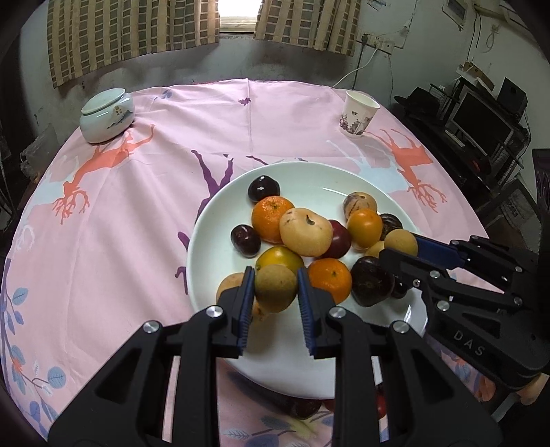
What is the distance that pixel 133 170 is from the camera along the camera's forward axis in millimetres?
256

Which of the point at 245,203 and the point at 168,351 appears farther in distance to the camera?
the point at 245,203

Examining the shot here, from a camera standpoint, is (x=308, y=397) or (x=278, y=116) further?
(x=278, y=116)

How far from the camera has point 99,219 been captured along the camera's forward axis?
206mm

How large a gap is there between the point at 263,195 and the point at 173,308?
0.145 metres

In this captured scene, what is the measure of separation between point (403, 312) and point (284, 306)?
0.505 ft

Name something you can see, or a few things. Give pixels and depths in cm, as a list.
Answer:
- lidded ceramic jar [106, 115]: 27.1 cm
- big tan pear [305, 231]: 16.5 cm
- white plate [309, 179]: 26.0 cm
- pink patterned cloth [137, 213]: 22.0 cm
- small tan round fruit [276, 288]: 11.1 cm
- paper cup [359, 113]: 33.8 cm

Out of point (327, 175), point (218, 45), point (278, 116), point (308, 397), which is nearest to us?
point (308, 397)

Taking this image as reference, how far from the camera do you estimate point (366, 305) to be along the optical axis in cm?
17.9

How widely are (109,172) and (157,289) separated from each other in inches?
8.83

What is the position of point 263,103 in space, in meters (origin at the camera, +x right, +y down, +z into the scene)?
(-0.026, -0.252, 0.417)

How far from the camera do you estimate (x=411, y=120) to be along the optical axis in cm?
92.3

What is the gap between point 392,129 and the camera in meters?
0.424

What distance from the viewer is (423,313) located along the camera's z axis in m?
0.161

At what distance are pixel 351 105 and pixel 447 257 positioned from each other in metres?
0.327

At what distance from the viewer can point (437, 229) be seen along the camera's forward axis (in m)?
0.264

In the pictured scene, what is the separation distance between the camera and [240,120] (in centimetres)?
36.9

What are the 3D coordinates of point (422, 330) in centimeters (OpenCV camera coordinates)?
(14.2, 10.9, 14.5)
